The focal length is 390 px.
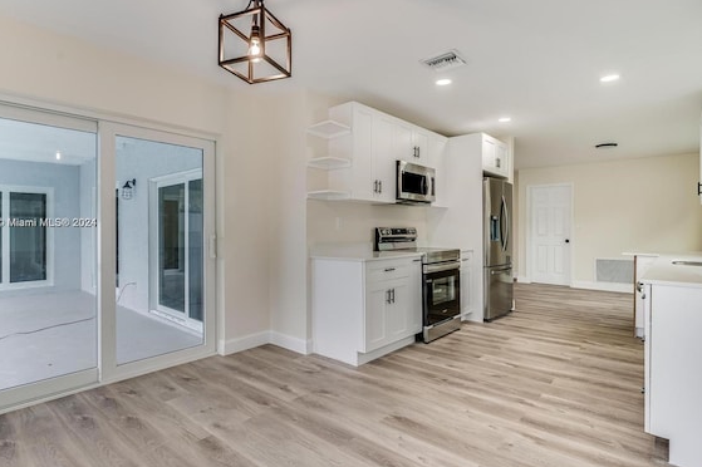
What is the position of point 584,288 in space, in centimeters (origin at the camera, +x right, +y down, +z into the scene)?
(447, 104, 765)

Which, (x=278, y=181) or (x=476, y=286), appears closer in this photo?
(x=278, y=181)

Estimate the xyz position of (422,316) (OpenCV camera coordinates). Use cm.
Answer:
(73, 86, 407)

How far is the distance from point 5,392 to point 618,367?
4626 millimetres

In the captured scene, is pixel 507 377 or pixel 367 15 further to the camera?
pixel 507 377

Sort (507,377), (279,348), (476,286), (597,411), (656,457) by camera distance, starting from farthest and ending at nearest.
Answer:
(476,286) → (279,348) → (507,377) → (597,411) → (656,457)

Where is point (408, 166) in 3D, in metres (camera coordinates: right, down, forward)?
(0.64, -0.75, 4.35)

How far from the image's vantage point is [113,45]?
2.75 meters

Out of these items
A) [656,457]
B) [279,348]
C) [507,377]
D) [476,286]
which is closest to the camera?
[656,457]

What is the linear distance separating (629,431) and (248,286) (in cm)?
308

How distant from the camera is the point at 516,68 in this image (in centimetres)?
324

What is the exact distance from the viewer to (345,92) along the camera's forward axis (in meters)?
3.77

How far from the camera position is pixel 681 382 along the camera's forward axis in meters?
2.04

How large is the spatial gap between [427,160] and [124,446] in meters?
4.03

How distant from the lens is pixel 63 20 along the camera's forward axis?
7.89 feet

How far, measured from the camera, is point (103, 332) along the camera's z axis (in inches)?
116

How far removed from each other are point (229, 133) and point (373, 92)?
57.2 inches

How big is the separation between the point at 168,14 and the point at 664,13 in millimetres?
3070

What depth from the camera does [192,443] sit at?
2.17m

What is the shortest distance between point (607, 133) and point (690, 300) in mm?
4272

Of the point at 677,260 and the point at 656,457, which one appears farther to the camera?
the point at 677,260

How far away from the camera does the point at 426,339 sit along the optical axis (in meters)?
4.04

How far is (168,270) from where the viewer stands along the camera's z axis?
3.59 meters
